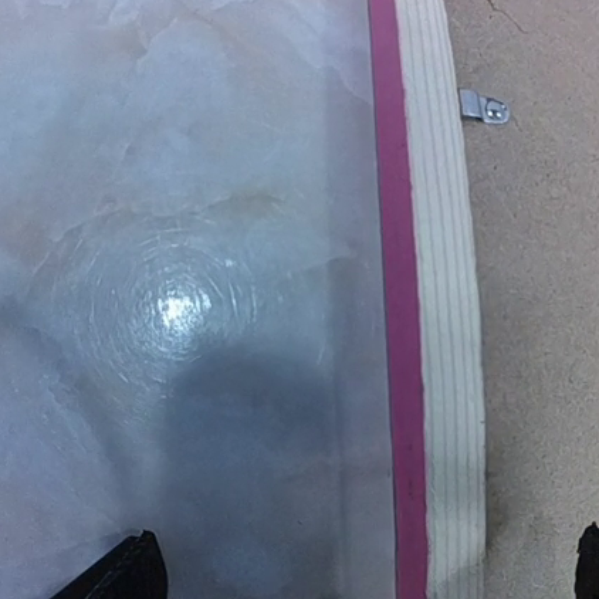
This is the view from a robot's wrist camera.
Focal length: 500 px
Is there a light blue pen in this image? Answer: No
